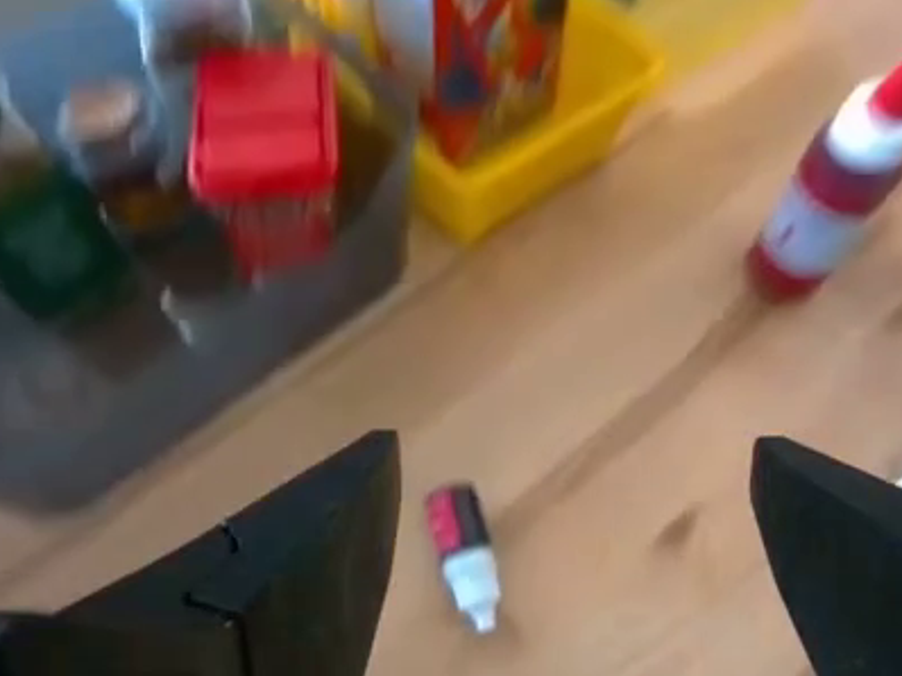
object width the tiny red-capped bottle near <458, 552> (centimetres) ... 1.8
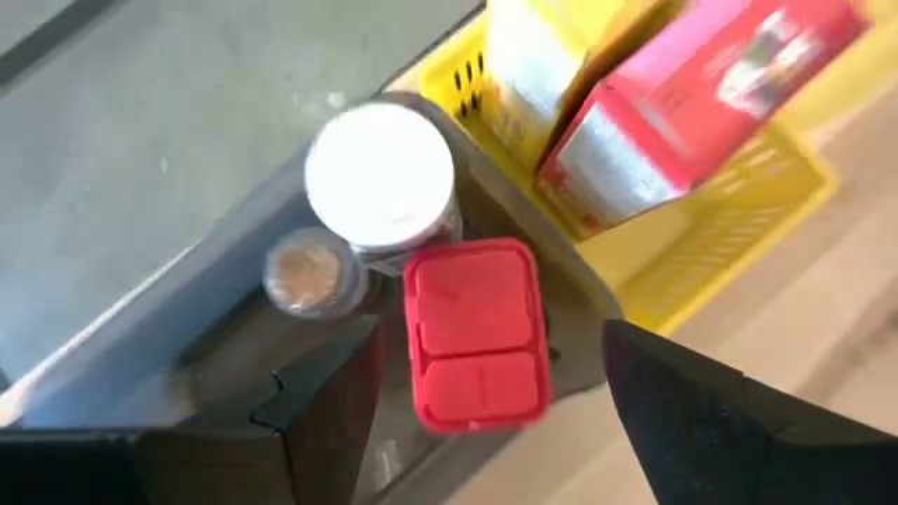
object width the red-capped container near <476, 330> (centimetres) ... 4.9
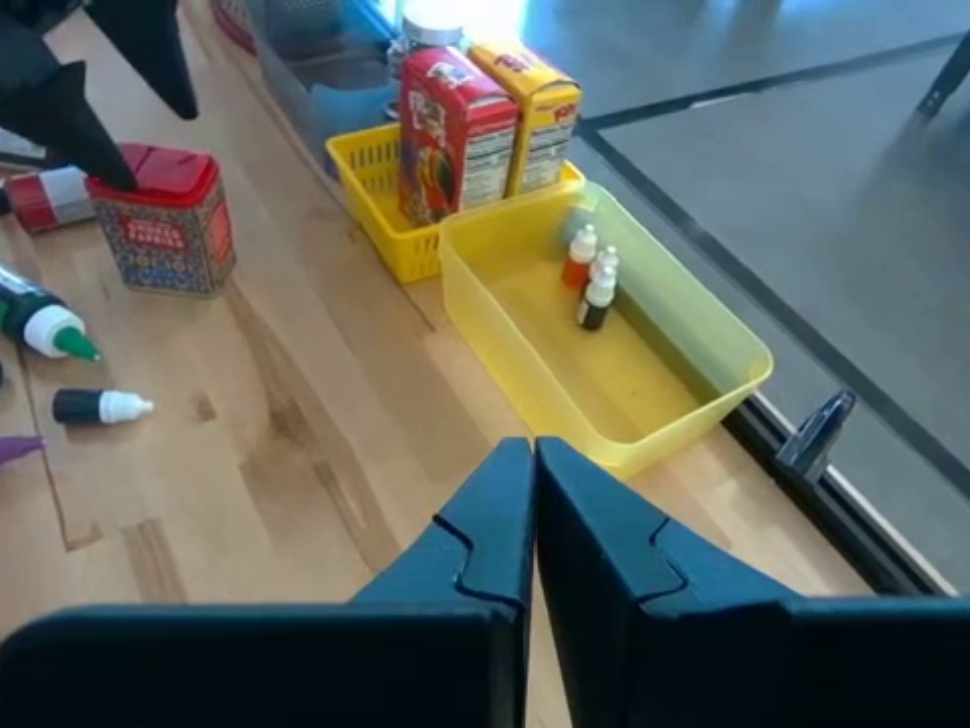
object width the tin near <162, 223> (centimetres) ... 7.2
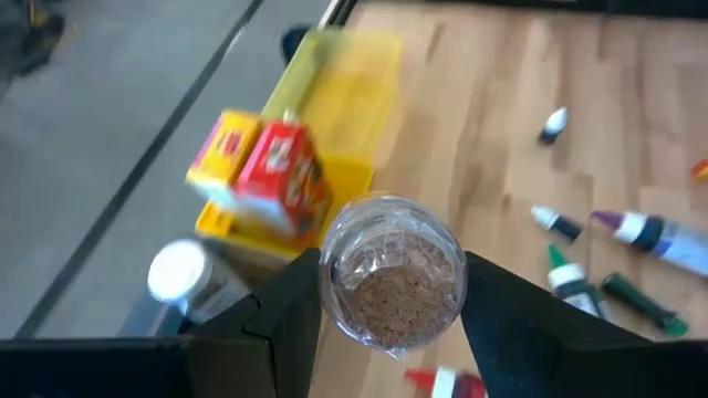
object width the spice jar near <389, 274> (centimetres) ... 3.9
